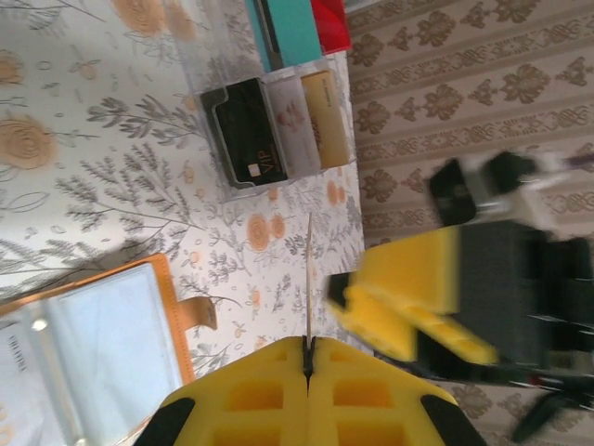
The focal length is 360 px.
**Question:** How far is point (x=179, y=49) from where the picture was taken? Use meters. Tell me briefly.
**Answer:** From the viewpoint of this photo, point (x=179, y=49) is 0.298m away.

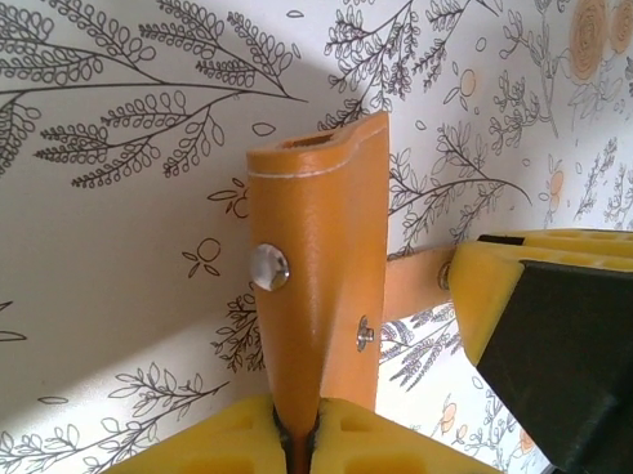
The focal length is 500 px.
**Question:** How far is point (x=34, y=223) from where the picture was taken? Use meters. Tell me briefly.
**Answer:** From the viewpoint of this photo, point (x=34, y=223) is 0.086m away.

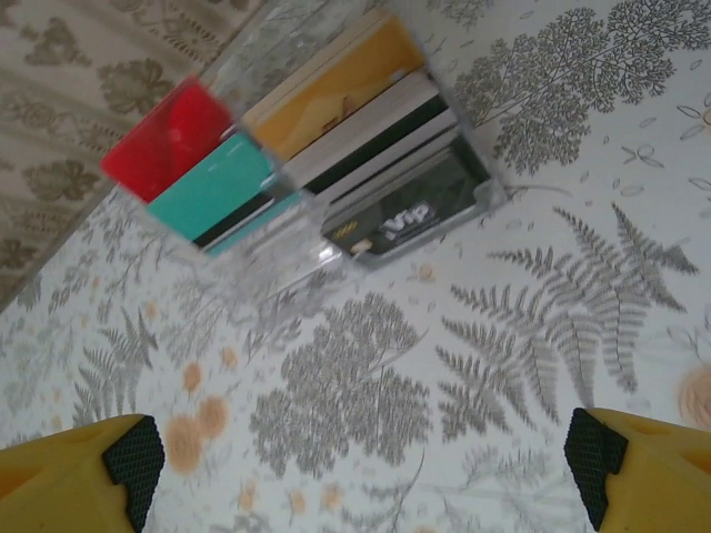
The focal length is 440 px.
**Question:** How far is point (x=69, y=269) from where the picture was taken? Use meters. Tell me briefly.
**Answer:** From the viewpoint of this photo, point (x=69, y=269) is 0.471m away.

